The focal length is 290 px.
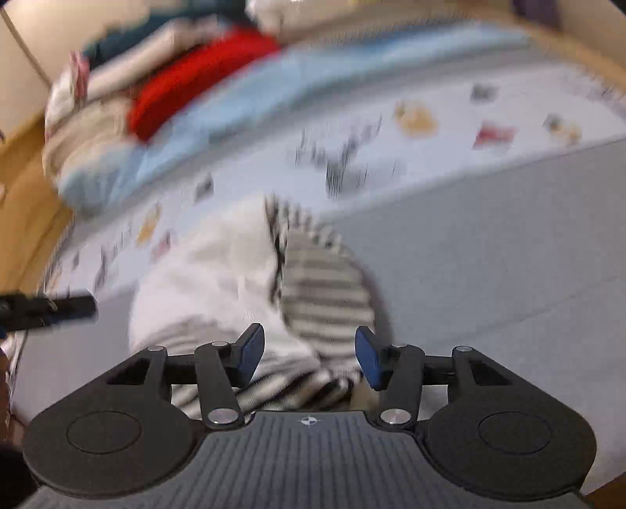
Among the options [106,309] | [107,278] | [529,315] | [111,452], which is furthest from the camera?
[107,278]

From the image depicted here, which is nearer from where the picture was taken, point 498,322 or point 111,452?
point 111,452

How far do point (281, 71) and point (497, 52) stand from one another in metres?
0.581

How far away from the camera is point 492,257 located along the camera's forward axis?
248 millimetres

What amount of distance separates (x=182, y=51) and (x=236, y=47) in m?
0.208

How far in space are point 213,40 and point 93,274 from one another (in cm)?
82.5

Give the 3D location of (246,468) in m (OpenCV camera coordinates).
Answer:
(-0.012, 0.036, 0.042)

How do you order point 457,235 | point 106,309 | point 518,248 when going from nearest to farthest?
point 518,248, point 457,235, point 106,309

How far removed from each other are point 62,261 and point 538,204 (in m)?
1.416

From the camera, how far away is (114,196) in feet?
2.972

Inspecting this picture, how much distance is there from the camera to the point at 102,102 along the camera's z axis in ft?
2.541

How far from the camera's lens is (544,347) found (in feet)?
0.587

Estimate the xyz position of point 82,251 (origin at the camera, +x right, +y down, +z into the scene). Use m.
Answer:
(-0.818, -0.045, 0.810)

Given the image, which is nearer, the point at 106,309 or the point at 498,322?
the point at 498,322

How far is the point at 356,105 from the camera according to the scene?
0.539m

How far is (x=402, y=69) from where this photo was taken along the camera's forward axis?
0.584m

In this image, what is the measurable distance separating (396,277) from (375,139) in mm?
268

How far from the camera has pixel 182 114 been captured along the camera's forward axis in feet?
2.542

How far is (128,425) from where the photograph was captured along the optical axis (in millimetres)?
46

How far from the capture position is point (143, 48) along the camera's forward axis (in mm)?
684

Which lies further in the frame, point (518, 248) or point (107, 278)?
point (107, 278)

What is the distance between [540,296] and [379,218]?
0.203 meters

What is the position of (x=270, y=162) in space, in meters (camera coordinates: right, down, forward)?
(-0.079, -0.194, 0.533)
